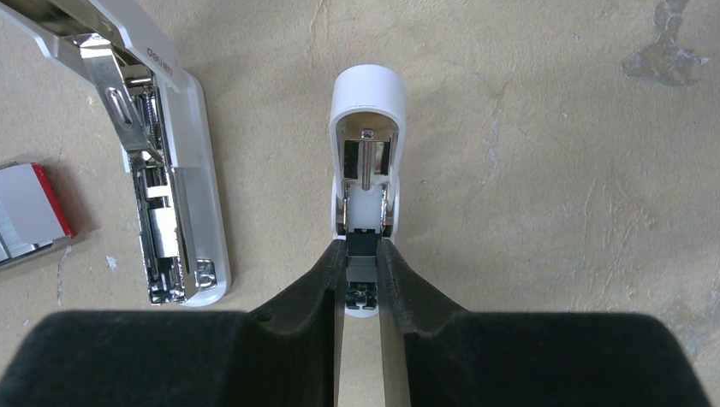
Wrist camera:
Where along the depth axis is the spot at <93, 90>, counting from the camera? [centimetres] 17.0 centimetres.
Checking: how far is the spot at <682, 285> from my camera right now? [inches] 6.8 inches.
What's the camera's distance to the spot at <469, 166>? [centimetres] 17.0 centimetres.
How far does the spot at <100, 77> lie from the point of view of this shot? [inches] 4.9 inches.
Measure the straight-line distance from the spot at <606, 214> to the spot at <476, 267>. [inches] 2.6 inches.
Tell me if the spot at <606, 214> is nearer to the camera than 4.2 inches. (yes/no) No.
